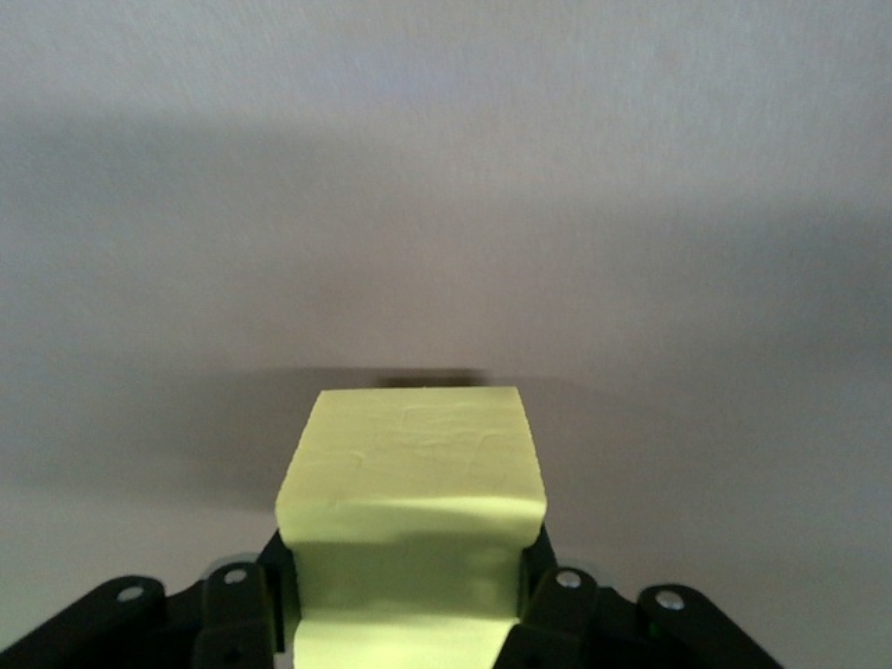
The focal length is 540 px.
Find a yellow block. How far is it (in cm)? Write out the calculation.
Position in the image: (410, 505)
Opposite edges: (279, 528), (538, 528)
Apparent size = 538 - 279 = 259 px
Physical size: about 6.0 cm
Distance from the camera = focal length * physical size / apparent size = 540 * 6.0 / 259 = 12.5 cm
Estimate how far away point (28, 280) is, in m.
0.18
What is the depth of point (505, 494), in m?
0.12
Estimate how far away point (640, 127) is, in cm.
16.1
